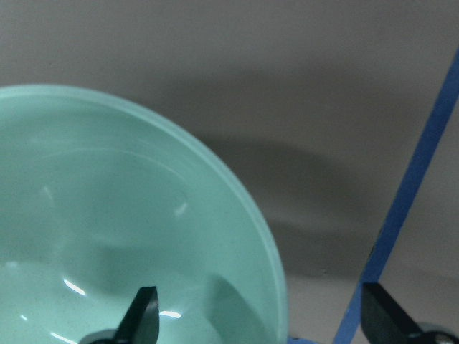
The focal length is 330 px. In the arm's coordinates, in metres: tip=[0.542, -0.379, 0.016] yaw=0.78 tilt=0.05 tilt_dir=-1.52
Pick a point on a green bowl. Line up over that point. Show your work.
Green bowl: at (118, 204)
Spot straight below the gripper: (257, 292)
Gap right in the picture ≈ -0.068 m
Gap up in the picture ≈ 0.042 m
Picture right, in the arm's axes = (cos(yaw), sin(yaw)) = (cos(0.78), sin(0.78)) = (0.711, 0.703)
Picture up, in the arm's axes = (-sin(yaw), cos(yaw)) = (-0.703, 0.711)
Move = gap right * picture right + gap up * picture up = -0.068 * (0.711, 0.703) + 0.042 * (-0.703, 0.711) = (-0.078, -0.018) m
Goal = tip + move = (0.542, -0.379) + (-0.078, -0.018) = (0.464, -0.397) m
Distance to move = sqrt((-0.078)^2 + (-0.018)^2) = 0.080 m
Lined up before the move (within 0.02 m)? 0.080 >= 0.02, so no
